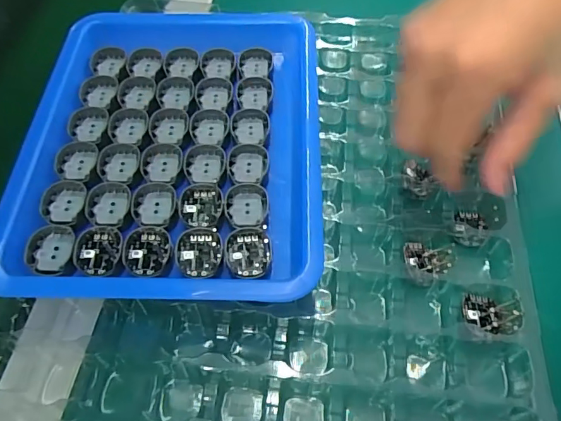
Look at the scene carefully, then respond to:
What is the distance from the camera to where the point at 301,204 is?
0.880ft

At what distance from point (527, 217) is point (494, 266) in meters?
0.066

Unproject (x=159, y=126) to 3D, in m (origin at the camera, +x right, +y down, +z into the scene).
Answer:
(-0.079, -0.055, 0.291)

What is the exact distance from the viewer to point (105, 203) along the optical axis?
0.856 ft

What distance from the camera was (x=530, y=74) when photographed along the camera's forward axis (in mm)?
190

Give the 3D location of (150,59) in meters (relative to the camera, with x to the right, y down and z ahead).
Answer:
(-0.095, -0.110, 0.323)

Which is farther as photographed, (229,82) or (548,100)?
(229,82)

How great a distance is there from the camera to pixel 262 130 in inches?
11.40

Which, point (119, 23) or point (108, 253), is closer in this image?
point (108, 253)

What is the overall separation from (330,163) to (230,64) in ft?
0.331

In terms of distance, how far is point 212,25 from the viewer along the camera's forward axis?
0.325m

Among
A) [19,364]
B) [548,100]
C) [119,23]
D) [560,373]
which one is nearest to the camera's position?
[548,100]

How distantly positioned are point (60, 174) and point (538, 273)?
0.311 metres

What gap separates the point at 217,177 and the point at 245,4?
38.4cm

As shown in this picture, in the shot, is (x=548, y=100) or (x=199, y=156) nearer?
(x=548, y=100)

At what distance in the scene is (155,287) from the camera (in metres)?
0.219

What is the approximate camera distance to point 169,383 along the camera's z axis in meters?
0.239

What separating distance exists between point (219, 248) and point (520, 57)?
16.8 centimetres

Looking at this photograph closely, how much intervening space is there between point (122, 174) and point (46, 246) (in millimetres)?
59

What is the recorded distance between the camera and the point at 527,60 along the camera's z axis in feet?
0.616

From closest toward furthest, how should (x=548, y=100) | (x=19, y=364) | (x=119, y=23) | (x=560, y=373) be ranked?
1. (x=548, y=100)
2. (x=19, y=364)
3. (x=560, y=373)
4. (x=119, y=23)

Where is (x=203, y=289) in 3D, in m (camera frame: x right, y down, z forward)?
(-0.038, 0.039, 0.220)

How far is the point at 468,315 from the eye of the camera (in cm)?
24.6
